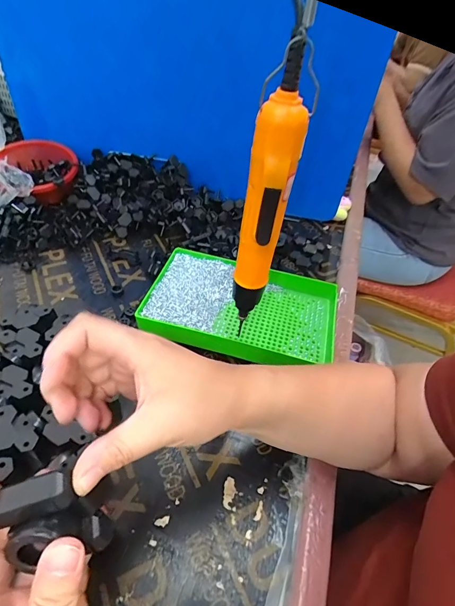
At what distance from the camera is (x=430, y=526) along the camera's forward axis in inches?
10.01

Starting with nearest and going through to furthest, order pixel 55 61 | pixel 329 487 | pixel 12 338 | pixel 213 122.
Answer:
pixel 329 487, pixel 12 338, pixel 213 122, pixel 55 61

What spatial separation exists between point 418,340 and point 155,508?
977 mm

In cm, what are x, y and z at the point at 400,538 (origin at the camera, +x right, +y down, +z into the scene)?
(15.6, 21.4, 32.6)

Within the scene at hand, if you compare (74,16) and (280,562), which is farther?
(74,16)

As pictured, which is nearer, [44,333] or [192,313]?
[44,333]

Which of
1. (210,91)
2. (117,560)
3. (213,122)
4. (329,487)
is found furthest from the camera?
(213,122)

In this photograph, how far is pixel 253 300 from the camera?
360mm

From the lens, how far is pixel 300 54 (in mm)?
223

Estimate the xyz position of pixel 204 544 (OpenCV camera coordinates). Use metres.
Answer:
(-0.020, 0.212, 0.316)

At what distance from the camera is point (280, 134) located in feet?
0.786

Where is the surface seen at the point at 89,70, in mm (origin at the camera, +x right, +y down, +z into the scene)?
(-219, -372, 574)

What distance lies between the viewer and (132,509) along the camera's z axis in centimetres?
32.9

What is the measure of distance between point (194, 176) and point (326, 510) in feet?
1.837

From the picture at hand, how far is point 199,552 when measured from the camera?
12.26 inches

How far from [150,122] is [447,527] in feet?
2.109

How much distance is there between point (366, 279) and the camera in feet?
3.438

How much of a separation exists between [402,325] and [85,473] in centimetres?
105.3

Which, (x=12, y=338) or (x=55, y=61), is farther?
(x=55, y=61)

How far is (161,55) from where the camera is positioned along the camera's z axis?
49.3 centimetres

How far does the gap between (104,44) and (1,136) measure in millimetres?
267

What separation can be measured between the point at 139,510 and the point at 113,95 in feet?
1.986

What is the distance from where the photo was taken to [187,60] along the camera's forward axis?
0.463 meters
